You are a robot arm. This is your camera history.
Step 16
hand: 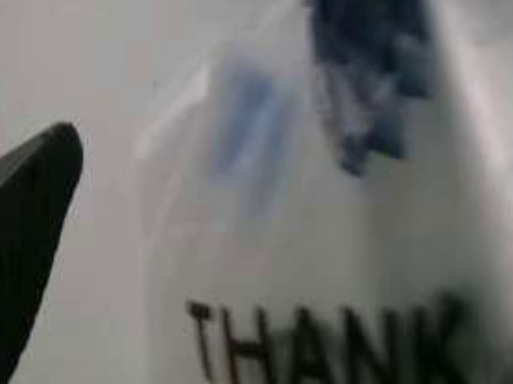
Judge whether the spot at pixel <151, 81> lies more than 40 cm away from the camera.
no
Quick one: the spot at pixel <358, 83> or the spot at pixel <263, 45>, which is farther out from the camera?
the spot at pixel <263, 45>
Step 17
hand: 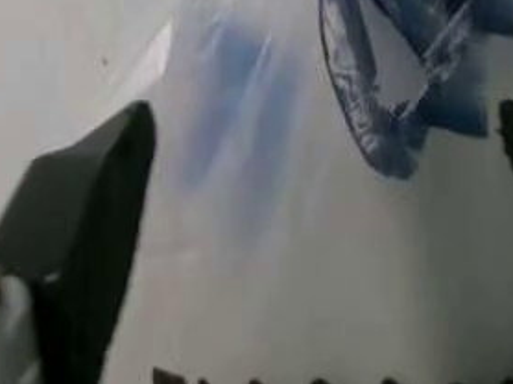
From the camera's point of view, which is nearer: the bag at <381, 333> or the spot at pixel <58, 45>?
the bag at <381, 333>
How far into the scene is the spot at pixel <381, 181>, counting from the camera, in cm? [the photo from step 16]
23.4 cm
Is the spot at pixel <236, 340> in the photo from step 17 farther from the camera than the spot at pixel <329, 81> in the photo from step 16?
no
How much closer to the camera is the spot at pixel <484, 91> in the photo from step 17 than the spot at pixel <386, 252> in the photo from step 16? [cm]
11.0 cm
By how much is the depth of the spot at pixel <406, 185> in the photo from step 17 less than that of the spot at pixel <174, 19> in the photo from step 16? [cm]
14.1 cm
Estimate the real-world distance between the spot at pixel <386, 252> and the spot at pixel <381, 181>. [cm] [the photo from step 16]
2.1 cm
